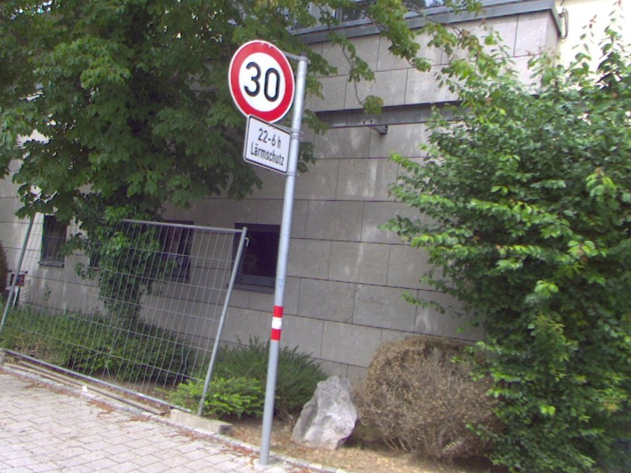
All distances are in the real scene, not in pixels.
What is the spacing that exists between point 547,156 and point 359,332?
3556 mm

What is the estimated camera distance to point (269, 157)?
465 cm

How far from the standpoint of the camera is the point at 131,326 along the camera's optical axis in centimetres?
730

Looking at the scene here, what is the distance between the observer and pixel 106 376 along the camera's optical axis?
7016 mm

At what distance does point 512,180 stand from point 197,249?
5381 mm

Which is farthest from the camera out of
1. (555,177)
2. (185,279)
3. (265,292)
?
(185,279)

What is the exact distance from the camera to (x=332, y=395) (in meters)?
5.88

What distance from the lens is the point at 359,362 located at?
764 centimetres

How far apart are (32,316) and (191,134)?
14.9 feet

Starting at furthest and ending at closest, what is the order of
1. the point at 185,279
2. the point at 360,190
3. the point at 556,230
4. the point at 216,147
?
the point at 185,279 > the point at 360,190 > the point at 216,147 > the point at 556,230

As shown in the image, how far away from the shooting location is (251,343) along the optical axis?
801cm

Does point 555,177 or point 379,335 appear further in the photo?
point 379,335

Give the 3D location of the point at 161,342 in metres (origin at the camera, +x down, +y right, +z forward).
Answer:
(1.30, -1.98, 7.54)

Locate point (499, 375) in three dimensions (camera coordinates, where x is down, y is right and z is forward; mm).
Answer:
(1128, 1523, 5240)

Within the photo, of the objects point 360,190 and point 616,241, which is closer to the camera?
point 616,241

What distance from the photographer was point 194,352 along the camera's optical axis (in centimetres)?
827

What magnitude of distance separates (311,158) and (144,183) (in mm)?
2013

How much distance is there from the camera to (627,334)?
15.5 feet

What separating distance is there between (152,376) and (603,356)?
4.96m

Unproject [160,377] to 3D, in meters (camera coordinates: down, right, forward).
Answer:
(1.74, -2.00, 7.52)

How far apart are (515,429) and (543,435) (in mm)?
228

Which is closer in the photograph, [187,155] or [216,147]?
[216,147]

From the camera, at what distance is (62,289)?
10653mm
